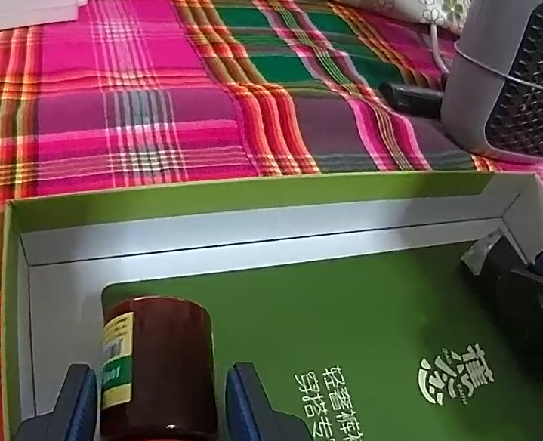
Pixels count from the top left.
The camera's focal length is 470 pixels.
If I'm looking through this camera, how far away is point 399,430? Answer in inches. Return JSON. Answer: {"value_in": 5.7}
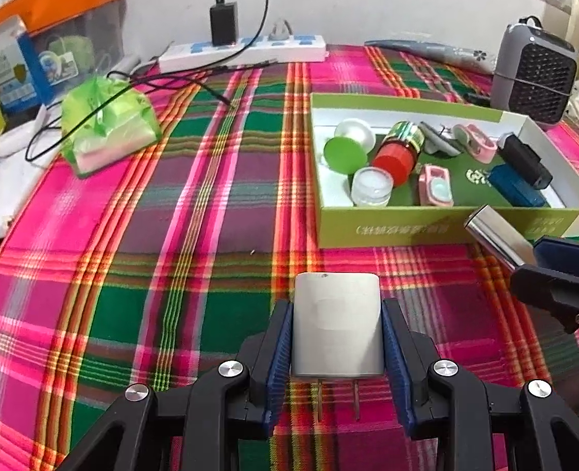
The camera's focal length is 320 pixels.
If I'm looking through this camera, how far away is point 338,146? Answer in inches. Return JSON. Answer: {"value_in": 8.6}
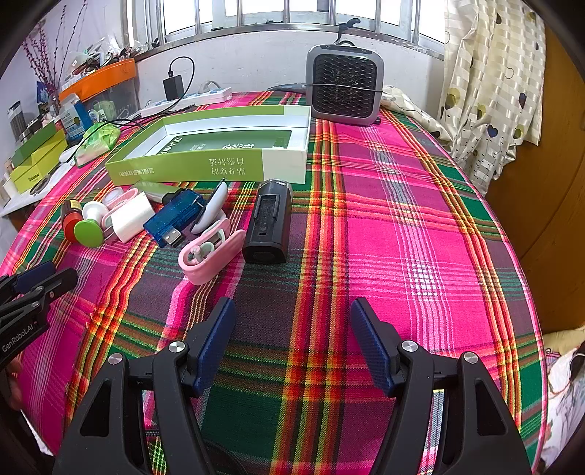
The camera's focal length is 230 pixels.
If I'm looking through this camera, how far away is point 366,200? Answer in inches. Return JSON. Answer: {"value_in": 7.3}
